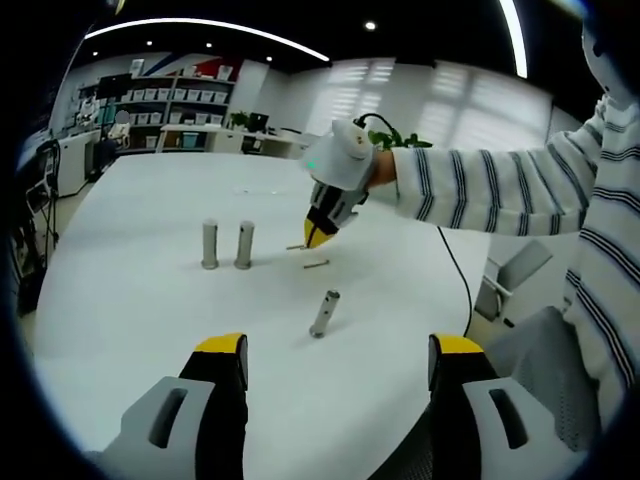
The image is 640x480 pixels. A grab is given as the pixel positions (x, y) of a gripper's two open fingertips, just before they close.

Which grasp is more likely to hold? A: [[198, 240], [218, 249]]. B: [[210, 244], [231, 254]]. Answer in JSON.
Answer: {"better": "A", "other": "finger_hits_object"}

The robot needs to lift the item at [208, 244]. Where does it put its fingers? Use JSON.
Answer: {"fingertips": [[194, 243], [224, 243]]}

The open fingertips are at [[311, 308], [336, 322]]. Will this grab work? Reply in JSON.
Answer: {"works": true}

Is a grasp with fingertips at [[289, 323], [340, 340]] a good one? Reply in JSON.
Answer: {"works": false, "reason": "misses"}

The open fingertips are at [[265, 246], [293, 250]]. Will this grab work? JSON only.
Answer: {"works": false, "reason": "misses"}

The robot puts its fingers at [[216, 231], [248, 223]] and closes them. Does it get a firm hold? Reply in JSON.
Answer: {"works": false, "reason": "misses"}

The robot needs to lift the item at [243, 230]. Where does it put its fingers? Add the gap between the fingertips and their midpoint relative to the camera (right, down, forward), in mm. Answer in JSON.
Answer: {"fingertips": [[230, 242], [259, 246]], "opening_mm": 40, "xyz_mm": [-119, 0, 267]}

